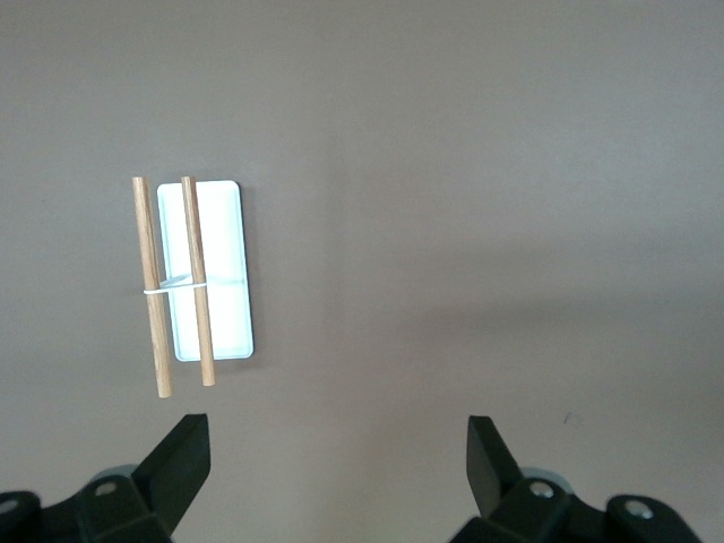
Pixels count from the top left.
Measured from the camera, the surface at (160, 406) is 24.3 in away.
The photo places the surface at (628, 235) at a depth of 23.9 in.
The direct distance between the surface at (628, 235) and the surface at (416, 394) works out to 14.6 in.
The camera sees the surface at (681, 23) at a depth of 22.6 in.
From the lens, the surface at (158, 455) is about 4.8 in away.
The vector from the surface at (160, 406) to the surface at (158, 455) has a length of 22.2 in.
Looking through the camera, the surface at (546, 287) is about 24.1 in away.
